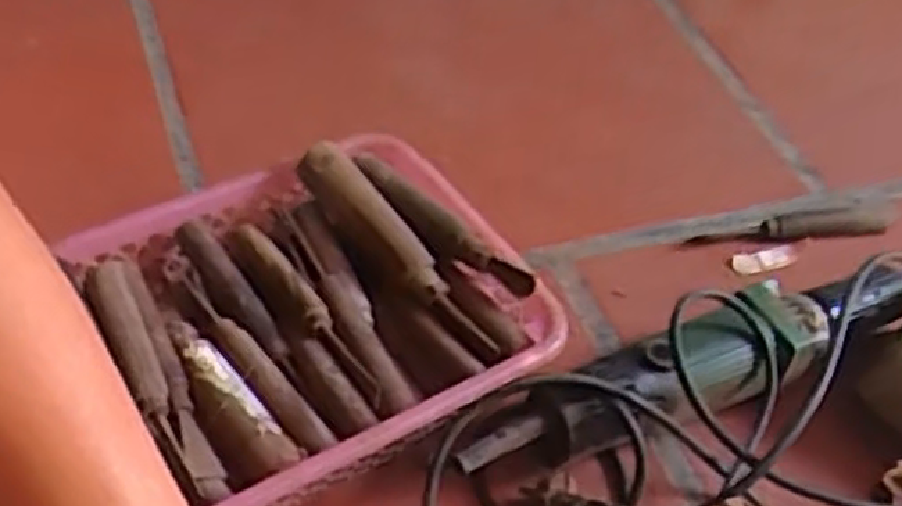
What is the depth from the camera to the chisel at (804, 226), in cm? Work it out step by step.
Opposite edges: (688, 239), (897, 219)
Real size across the view ≈ 17.1 cm
Size in the image = √((897 − 688)² + (239 − 219)²) = 210 px
Focal length ≈ 1070 px
Depth = focal length × real size ÷ size in the image = 1070 × 17.1 ÷ 210 = 87.1 cm
